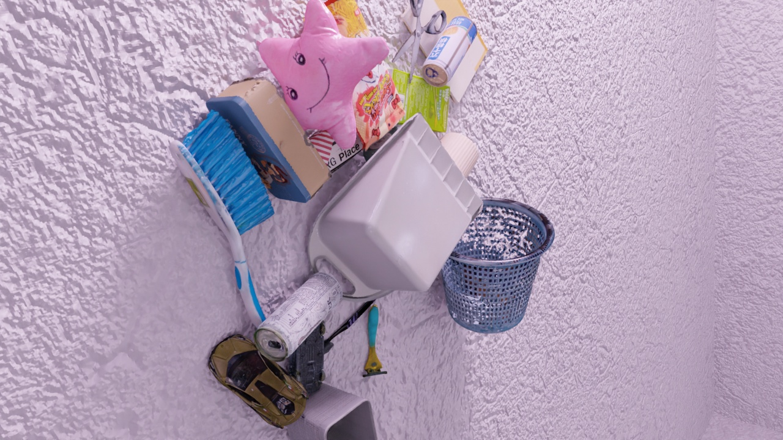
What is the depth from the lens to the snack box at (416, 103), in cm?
97.0
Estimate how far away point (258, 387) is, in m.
0.75
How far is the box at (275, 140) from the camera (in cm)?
72.9
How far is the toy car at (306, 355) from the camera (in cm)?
84.9
